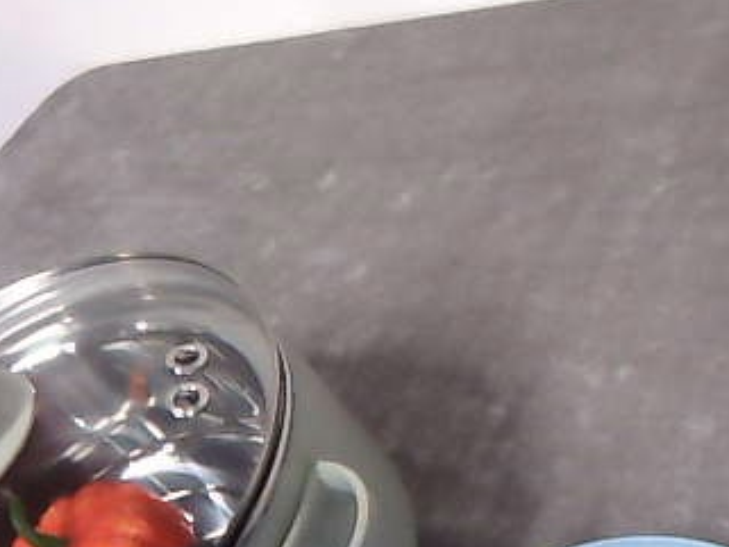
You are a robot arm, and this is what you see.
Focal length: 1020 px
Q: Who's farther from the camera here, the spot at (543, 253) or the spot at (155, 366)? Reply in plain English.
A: The spot at (543, 253) is deeper.
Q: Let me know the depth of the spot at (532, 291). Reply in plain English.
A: 22.6 inches.
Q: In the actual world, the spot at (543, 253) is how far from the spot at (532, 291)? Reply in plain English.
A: About 1.2 inches, straight-line.
